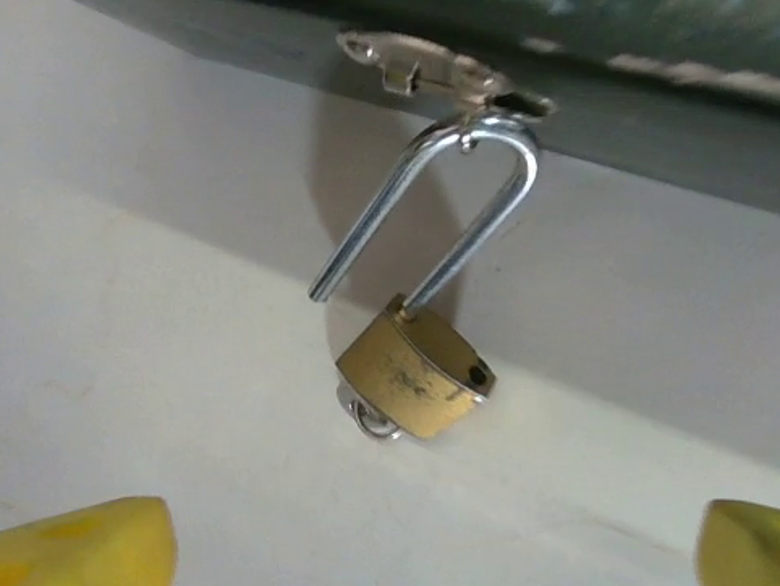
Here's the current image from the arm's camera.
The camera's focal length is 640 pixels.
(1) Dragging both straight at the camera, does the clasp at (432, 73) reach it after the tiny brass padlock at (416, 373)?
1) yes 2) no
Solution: 2
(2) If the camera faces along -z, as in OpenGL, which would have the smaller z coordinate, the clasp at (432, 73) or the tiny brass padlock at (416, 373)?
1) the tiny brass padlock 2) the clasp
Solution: 1
